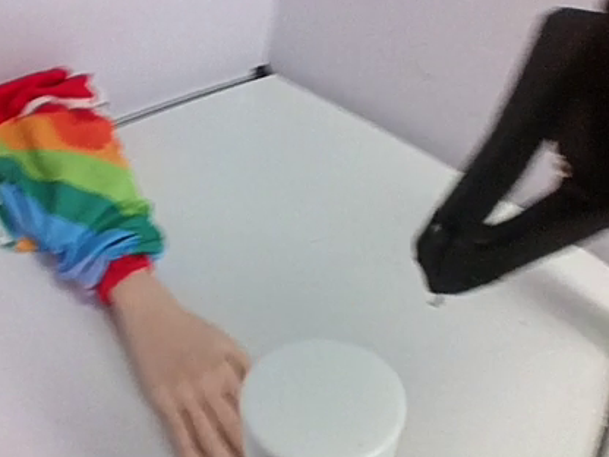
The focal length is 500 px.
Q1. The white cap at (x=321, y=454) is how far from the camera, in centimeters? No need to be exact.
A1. 5 centimeters.

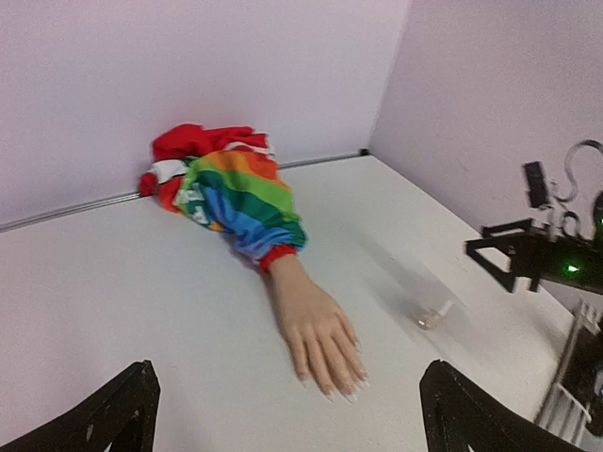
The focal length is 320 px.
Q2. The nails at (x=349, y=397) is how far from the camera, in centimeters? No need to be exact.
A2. 33 centimeters.

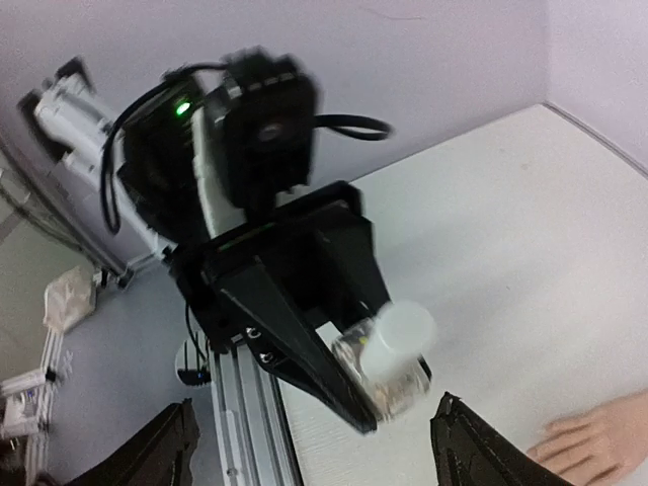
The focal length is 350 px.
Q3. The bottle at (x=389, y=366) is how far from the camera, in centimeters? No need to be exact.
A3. 10 centimeters.

